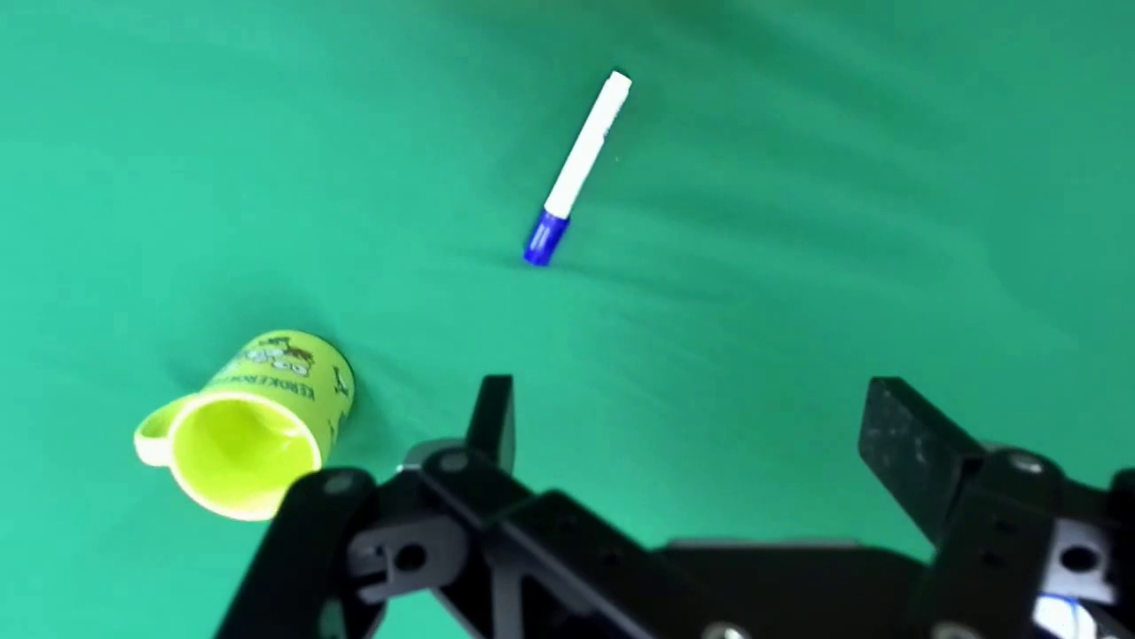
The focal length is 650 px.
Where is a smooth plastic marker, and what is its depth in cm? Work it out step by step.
Location: (550, 229)
Edge pixels: (533, 263), (620, 74)
Size in pixels = √((620 − 533)² + (263 − 74)²) = 208 px
Actual size ≈ 13.2 cm
Depth = focal length × actual size / size in pixels = 650 × 13.2 / 208 = 41.2 cm
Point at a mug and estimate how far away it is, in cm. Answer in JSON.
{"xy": [242, 436], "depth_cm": 44.6}
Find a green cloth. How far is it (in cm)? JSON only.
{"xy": [281, 158], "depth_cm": 41.2}
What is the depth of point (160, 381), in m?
0.461
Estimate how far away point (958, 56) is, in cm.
42.3
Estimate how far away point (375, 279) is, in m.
0.445
